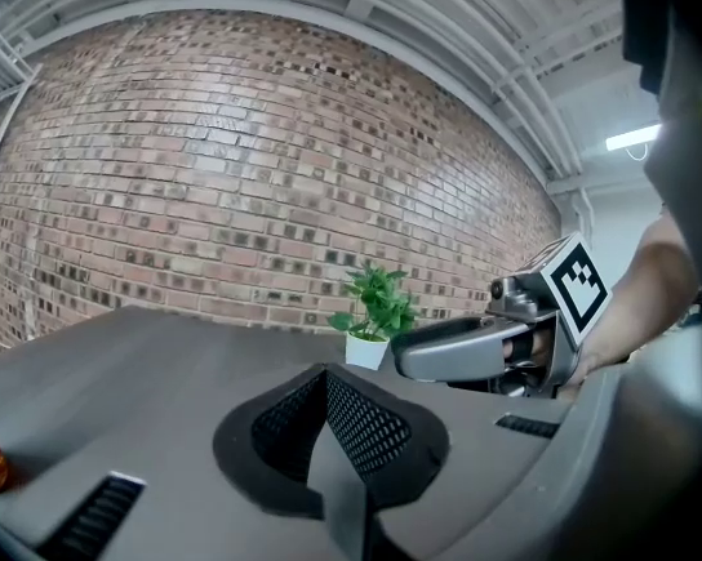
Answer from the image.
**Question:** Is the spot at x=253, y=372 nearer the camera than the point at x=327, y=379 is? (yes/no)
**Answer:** No.

